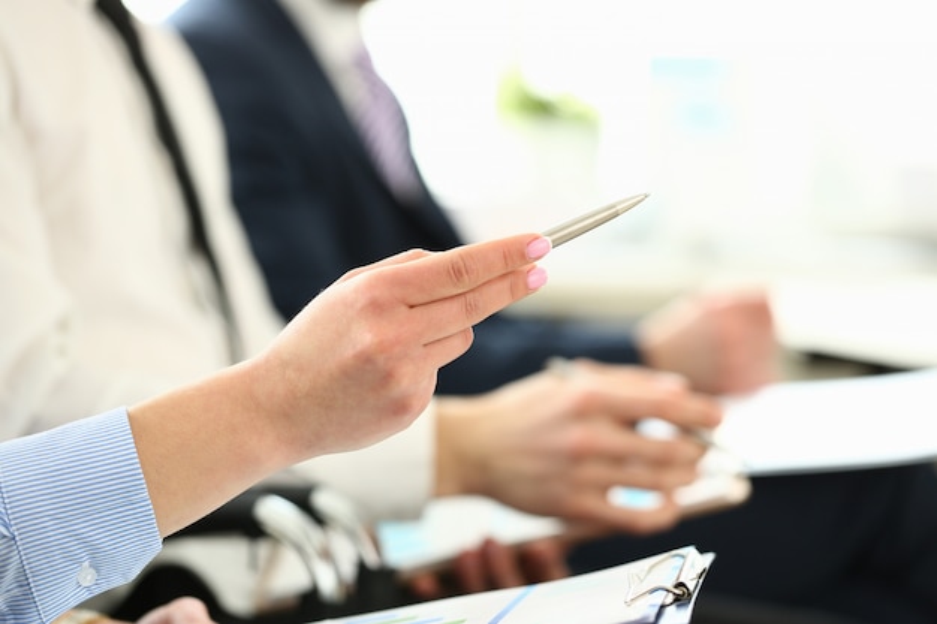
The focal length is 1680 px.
which of the silver pen at x=591, y=220 and the striped necktie does the camera see from farther away Answer: From the camera's viewpoint, the farther of the silver pen at x=591, y=220 and the striped necktie is the striped necktie.
which of the point at x=758, y=304 and the metal clip on clipboard does the camera see from farther away Answer: From the camera's viewpoint, the farther of the point at x=758, y=304 and the metal clip on clipboard is the point at x=758, y=304.
which of the point at x=333, y=428 and the point at x=520, y=364 does the camera see from farther away Answer: From the camera's viewpoint, the farther of the point at x=333, y=428 and the point at x=520, y=364 is the point at x=520, y=364.
